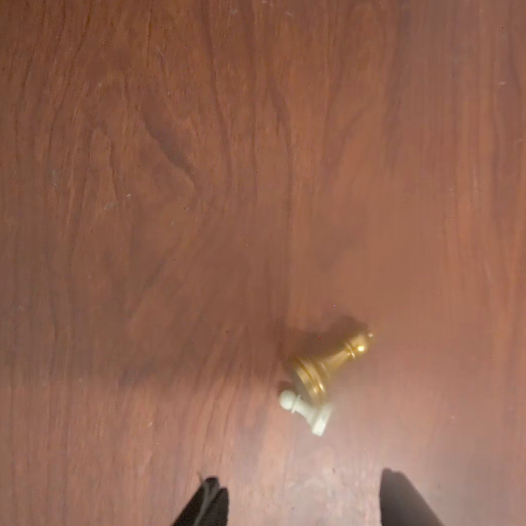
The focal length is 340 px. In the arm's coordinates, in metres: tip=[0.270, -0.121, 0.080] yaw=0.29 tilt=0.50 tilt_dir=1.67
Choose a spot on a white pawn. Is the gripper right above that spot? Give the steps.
White pawn: at (316, 416)
Where the gripper would land: (295, 405)
Gap right in the image ≈ 0.008 m
Gap up in the image ≈ -0.004 m
Image right, in the arm's axes = (cos(yaw), sin(yaw)) = (cos(0.29), sin(0.29)) = (0.958, 0.286)
Image up, in the arm's axes = (-sin(yaw), cos(yaw)) = (-0.286, 0.958)
Move = gap right × image right + gap up × image up = 0.008 × (0.958, 0.286) + (-0.004) × (-0.286, 0.958) = (0.009, -0.002) m
New position = tip + move = (0.270, -0.121) + (0.009, -0.002) = (0.279, -0.123) m
Length of the move = √(0.009² + (-0.002)²) = 0.009 m
Lined up (within 0.02 m)? 0.009 < 0.02, so yes
